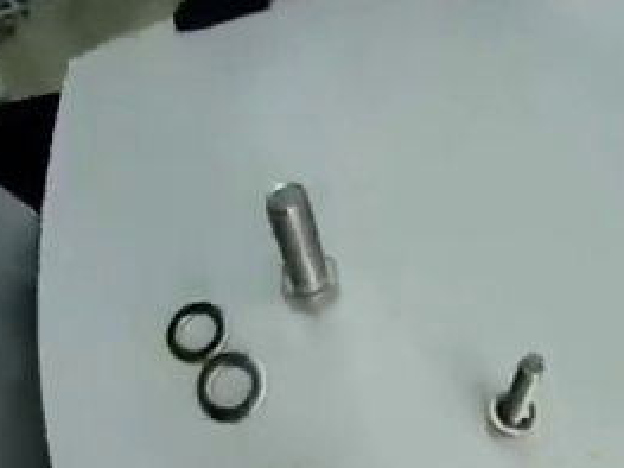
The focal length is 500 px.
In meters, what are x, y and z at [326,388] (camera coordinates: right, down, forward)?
(0.005, 0.070, 0.224)

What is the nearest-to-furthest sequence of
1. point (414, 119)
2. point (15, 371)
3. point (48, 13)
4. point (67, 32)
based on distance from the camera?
1. point (15, 371)
2. point (414, 119)
3. point (67, 32)
4. point (48, 13)

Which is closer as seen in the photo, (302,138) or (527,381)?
(527,381)

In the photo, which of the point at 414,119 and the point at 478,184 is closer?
the point at 478,184

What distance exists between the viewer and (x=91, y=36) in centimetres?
268.5

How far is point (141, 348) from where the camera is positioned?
25.7 cm

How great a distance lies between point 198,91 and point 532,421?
0.362 metres

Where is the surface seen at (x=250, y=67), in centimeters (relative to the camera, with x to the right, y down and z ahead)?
(-5.9, -14.6, 43.0)

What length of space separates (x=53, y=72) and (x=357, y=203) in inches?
111.40

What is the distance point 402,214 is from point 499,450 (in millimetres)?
144

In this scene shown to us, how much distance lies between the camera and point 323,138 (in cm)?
34.3

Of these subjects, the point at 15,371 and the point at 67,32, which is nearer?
the point at 15,371

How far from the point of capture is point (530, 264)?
0.814 feet

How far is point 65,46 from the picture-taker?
2.713 meters

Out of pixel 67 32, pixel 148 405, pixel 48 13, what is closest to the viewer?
pixel 148 405

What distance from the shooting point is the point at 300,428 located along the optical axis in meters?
0.213

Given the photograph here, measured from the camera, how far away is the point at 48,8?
3422 millimetres

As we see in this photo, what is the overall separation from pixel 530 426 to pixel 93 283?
257mm

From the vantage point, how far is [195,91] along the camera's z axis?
0.419 meters

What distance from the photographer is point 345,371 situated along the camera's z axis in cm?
22.8

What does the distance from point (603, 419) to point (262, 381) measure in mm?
159

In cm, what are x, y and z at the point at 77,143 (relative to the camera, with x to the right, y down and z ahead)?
(-21.0, -7.9, 40.5)

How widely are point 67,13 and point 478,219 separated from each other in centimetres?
384.7
